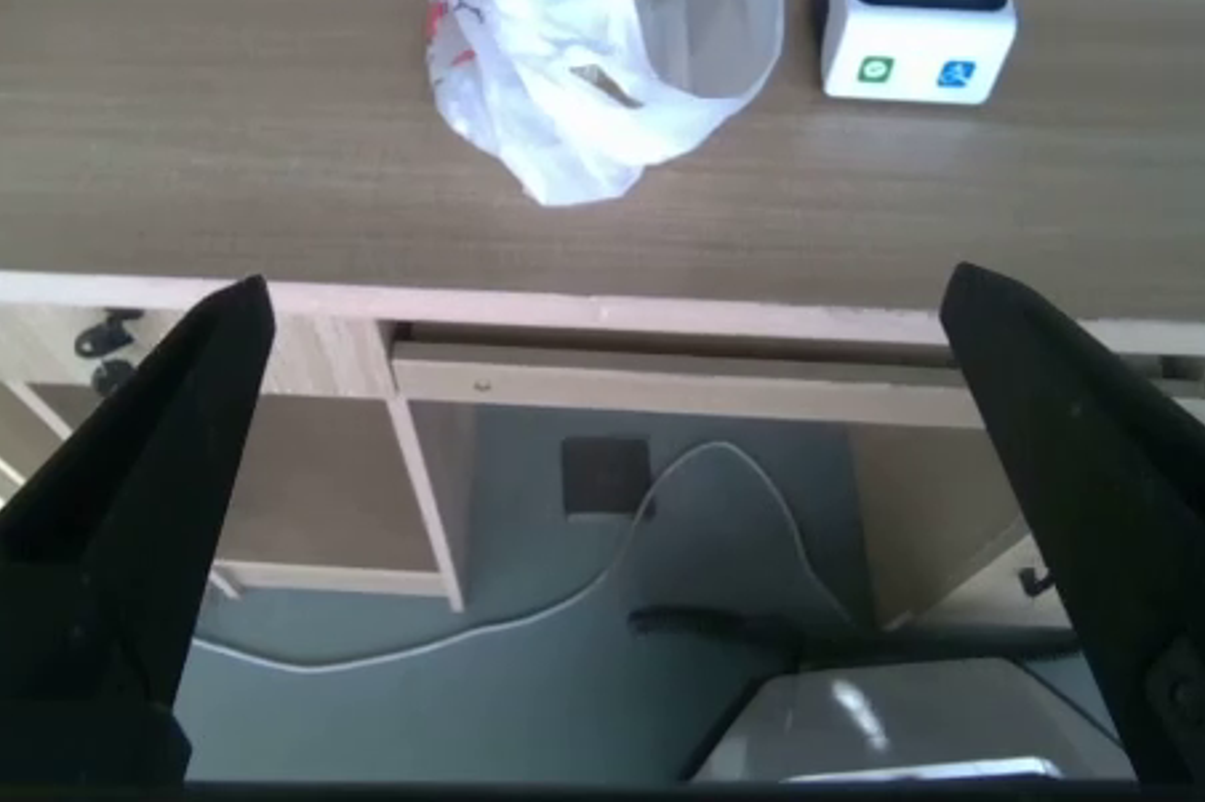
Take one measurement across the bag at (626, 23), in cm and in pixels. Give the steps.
True size ≈ 19.7 cm
Edges: (427, 23), (782, 23)
Size in the image = 782 - 427 = 355 px
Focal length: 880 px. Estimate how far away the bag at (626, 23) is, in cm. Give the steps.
Distance = focal length * true size / size in the image = 880 * 19.7 / 355 = 48.8 cm
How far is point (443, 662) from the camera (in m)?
1.001
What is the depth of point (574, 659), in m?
0.999
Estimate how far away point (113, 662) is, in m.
0.086
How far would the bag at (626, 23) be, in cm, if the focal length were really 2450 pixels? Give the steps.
Distance = focal length * true size / size in the image = 2450 * 19.7 / 355 = 136.0 cm
